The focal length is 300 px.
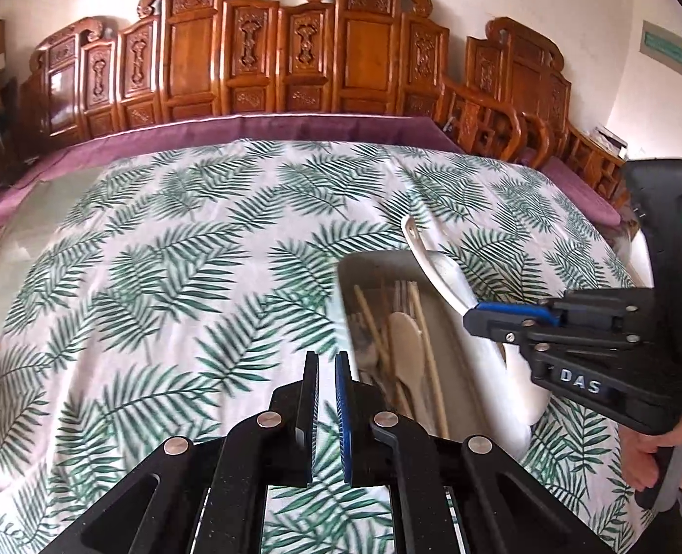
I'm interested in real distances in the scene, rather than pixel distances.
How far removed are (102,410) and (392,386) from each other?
10.23 inches

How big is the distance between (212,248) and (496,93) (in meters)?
1.416

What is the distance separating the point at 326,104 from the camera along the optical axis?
1.062 m

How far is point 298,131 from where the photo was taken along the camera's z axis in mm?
888

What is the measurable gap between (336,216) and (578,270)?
1.364 feet

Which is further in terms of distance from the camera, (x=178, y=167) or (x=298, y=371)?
(x=178, y=167)

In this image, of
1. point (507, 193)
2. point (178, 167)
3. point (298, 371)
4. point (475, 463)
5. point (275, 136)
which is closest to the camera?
point (475, 463)

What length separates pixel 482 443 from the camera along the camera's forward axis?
0.214ft

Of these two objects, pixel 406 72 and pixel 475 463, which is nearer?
pixel 475 463

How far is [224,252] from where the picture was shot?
331 mm

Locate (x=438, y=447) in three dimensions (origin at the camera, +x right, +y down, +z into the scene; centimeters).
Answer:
(2.7, 4.7, 7.0)

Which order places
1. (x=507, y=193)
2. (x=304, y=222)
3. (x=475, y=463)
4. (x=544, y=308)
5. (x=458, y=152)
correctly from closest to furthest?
(x=475, y=463) < (x=544, y=308) < (x=304, y=222) < (x=507, y=193) < (x=458, y=152)

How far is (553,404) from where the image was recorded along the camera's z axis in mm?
237

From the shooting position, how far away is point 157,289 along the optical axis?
0.283 meters

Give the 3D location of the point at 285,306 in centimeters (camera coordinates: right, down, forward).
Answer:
(-5.4, 2.9, 29.0)

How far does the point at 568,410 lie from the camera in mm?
232

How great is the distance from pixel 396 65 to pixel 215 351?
123.8 cm

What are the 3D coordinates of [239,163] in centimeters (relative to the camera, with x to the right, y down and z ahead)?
(-17.5, -20.1, 48.2)

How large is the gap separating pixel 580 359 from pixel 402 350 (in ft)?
0.538

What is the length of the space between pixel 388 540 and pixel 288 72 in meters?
1.295

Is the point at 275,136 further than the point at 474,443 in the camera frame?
Yes

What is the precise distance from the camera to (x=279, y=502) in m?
0.168

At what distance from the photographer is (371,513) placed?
169 mm
